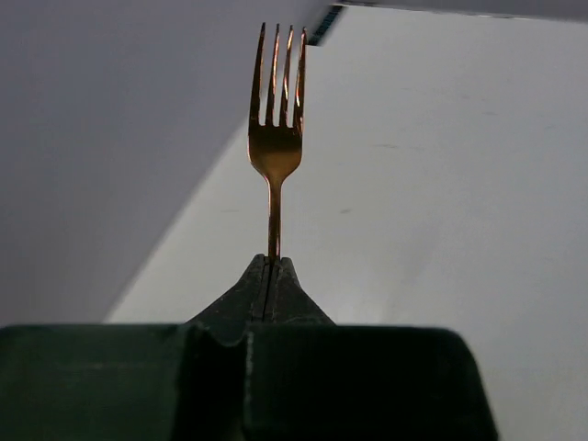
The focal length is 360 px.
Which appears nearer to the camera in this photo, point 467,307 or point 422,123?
point 467,307

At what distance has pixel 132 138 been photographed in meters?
0.421

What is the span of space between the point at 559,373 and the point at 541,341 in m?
0.028

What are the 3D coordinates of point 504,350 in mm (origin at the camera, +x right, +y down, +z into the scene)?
(205, 119, 337)

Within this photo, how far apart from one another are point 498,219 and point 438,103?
182mm

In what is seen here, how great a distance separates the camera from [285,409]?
0.030 meters

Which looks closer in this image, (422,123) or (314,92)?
(422,123)

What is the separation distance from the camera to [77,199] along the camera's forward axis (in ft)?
1.271

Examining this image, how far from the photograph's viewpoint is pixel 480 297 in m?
0.362

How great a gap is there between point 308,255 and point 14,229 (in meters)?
0.301

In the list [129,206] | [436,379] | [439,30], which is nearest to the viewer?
[436,379]

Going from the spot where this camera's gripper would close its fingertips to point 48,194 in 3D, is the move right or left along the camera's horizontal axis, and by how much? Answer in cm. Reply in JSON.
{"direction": "left", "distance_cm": 23.4}

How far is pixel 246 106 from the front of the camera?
1.898ft

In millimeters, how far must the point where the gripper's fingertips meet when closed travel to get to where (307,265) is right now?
278

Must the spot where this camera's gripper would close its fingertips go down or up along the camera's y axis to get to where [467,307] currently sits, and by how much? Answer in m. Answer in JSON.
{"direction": "down", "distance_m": 0.067}

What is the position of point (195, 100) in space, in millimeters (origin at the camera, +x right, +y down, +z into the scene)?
(-124, -166, 485)

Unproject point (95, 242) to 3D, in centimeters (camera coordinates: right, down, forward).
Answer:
(-22.6, 2.1, 42.2)

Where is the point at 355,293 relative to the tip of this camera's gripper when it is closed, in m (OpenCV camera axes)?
(0.080, 0.059, 0.246)

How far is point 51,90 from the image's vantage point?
330 millimetres

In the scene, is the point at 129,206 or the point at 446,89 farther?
the point at 446,89

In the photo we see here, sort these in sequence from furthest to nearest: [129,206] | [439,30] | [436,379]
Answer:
[439,30], [129,206], [436,379]

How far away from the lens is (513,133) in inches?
17.08

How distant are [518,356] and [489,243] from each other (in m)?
0.115

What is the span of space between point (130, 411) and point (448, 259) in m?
0.404

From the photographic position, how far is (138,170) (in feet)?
1.452

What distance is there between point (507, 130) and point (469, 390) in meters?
0.496

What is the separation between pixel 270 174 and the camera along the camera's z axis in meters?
0.151
